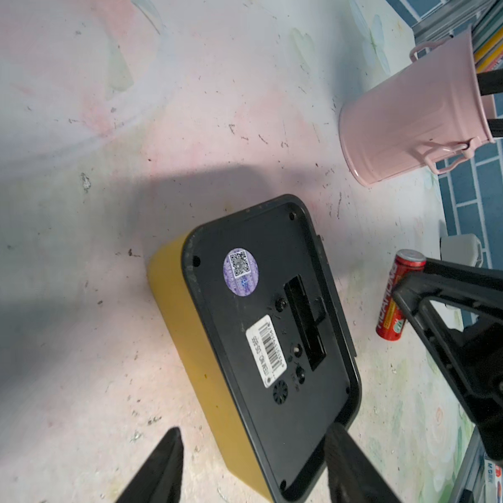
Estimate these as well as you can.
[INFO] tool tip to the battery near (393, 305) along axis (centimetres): 6
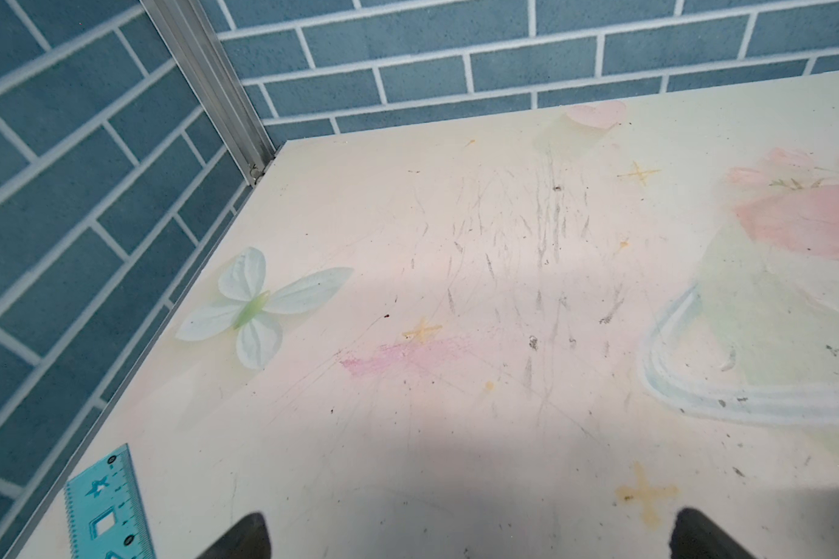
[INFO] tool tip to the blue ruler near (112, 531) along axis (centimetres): 6
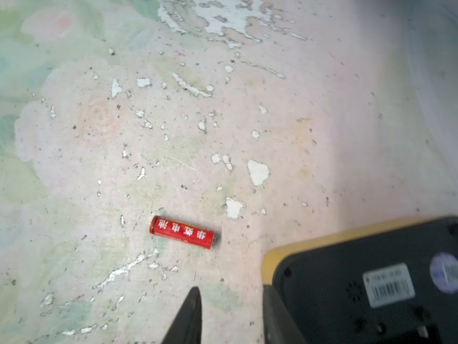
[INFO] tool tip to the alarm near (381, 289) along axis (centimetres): 3
